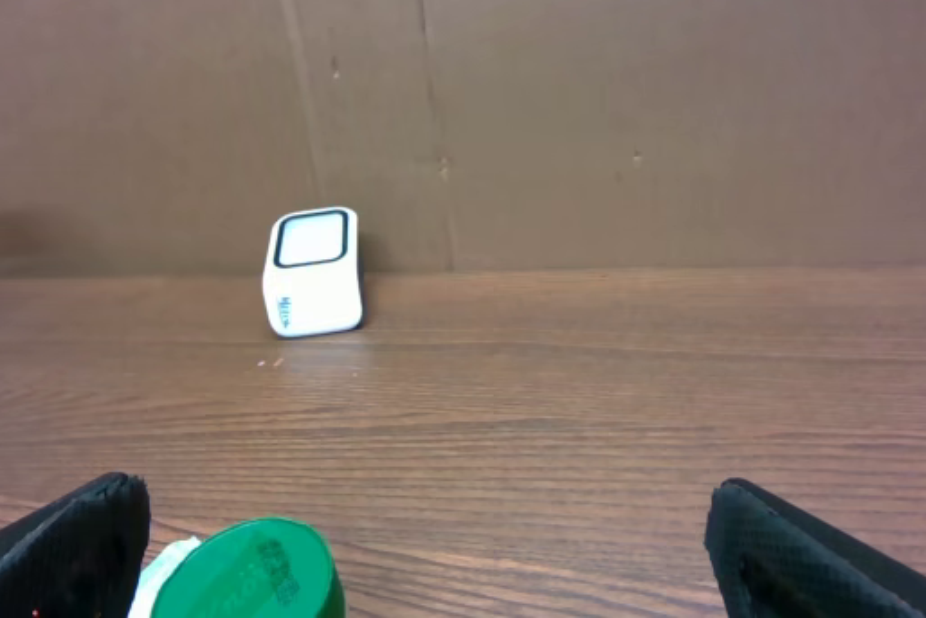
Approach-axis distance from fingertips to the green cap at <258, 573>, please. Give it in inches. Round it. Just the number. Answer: 3
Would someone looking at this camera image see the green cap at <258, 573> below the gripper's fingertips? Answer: yes
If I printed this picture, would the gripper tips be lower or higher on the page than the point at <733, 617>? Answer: higher
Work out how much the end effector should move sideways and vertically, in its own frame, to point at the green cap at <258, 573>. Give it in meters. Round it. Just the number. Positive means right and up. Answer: -0.06, -0.11
